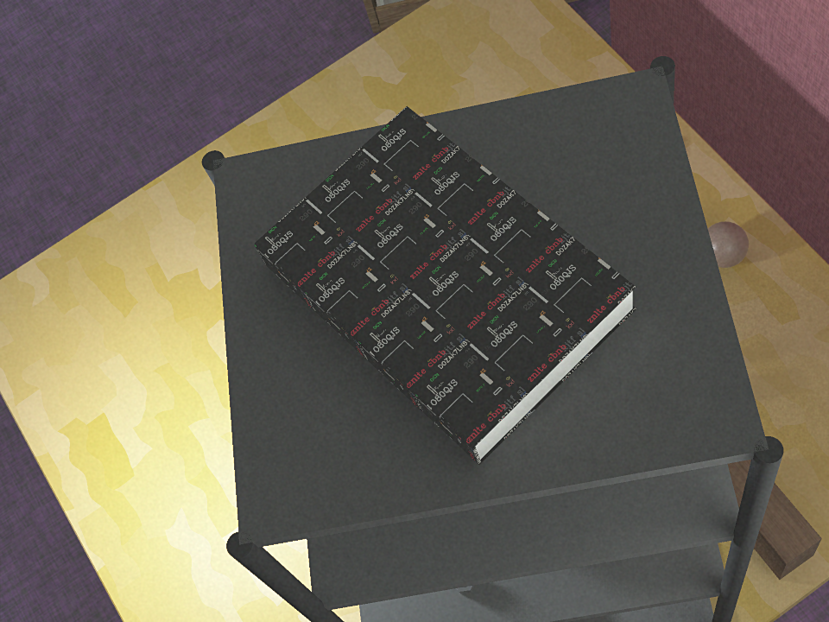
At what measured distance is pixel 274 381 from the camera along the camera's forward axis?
86.0cm

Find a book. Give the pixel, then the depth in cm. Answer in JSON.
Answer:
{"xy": [447, 282], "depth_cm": 83.1}

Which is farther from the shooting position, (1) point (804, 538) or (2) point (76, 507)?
(2) point (76, 507)

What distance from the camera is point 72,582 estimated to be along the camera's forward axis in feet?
7.228

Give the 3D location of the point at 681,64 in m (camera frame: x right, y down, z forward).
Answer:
(0.427, -0.394, 1.965)

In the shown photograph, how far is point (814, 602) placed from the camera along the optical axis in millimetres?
1976

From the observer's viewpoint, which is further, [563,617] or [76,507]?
[76,507]

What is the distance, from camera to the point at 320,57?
2615 mm

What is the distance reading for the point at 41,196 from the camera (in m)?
2.582

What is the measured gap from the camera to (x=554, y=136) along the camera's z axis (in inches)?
35.70

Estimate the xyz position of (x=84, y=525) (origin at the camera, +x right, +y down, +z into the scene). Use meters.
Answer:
(-0.407, 0.265, 1.516)

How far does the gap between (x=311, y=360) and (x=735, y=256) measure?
0.774 metres

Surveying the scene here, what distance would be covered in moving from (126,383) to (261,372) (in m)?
0.775

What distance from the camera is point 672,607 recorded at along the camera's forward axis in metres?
1.343

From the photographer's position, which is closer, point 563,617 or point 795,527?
point 563,617

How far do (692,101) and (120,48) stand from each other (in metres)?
1.332

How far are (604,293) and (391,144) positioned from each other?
19.4 centimetres

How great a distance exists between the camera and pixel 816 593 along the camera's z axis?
198.2 centimetres
